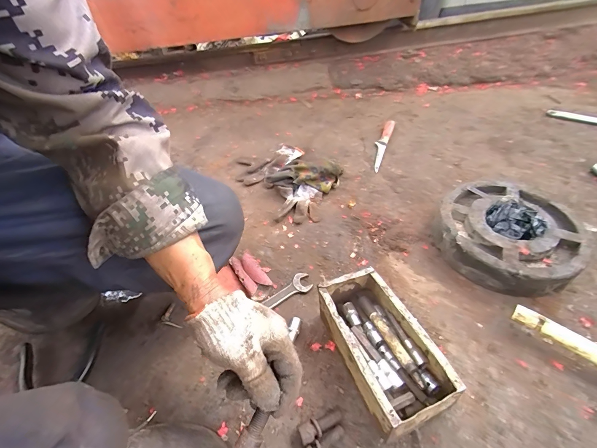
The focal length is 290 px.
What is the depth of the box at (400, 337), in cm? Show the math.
Edges: (340, 276), (430, 419)
Actual span ~ 24.9 cm
Span in the image = sqrt((430 - 340)**2 + (419 - 276)**2) = 169 px
Depth = focal length * actual span / span in the image = 290 * 24.9 / 169 = 42.7 cm
